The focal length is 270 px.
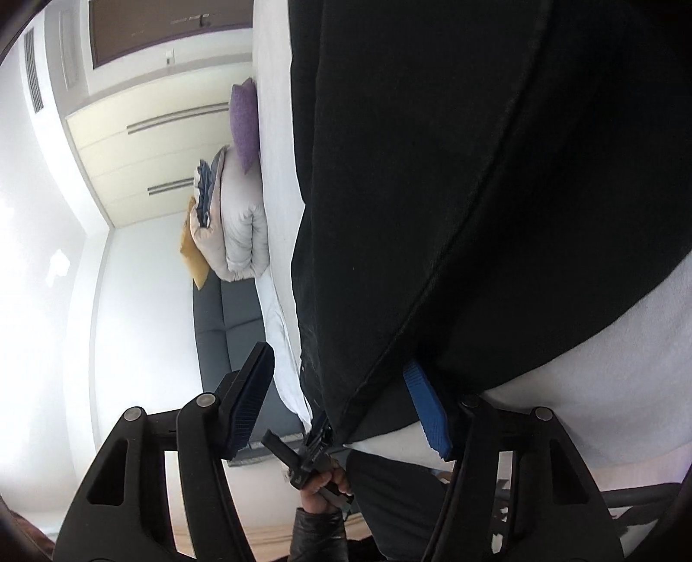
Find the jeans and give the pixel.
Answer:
(476, 173)

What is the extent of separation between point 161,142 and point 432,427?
2681 millimetres

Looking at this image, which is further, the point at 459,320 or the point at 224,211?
the point at 224,211

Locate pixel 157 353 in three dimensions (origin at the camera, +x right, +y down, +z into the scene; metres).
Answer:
(-1.501, 0.596, 1.717)

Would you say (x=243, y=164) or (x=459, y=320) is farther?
(x=243, y=164)

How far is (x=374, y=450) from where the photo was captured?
0.573 ft

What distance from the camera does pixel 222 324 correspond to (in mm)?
1775

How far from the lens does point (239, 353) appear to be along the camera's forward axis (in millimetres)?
1690

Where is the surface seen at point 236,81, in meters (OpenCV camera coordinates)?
(-0.901, -1.654, 1.659)

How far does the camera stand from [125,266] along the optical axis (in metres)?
2.05

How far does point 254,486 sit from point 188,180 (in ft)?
8.66

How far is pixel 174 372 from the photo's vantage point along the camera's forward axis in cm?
167.5

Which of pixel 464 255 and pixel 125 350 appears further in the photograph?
pixel 125 350

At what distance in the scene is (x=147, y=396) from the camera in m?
1.51

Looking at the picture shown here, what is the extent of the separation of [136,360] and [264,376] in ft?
7.74

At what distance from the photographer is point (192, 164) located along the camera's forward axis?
2.10m

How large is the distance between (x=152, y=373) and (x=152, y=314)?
0.53 m

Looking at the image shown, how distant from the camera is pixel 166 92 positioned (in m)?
1.43
